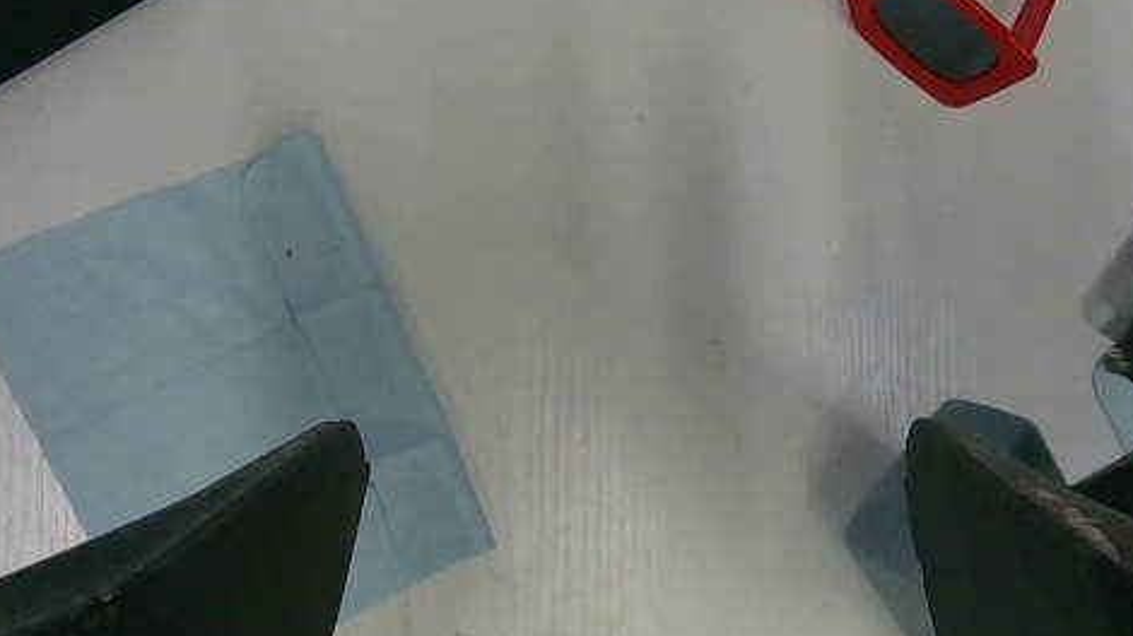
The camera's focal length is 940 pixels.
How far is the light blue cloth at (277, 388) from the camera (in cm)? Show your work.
Actual size ≈ 10.1 cm
Opposite edges: (64, 484), (403, 333)
Apparent size = sqrt((403 - 64)^2 + (484 - 333)^2) = 371 px
Distance from the camera = focal length * actual size / apparent size = 940 * 10.1 / 371 = 25.6 cm
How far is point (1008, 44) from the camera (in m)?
0.325
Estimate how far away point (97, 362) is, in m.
0.260
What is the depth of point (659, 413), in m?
0.322
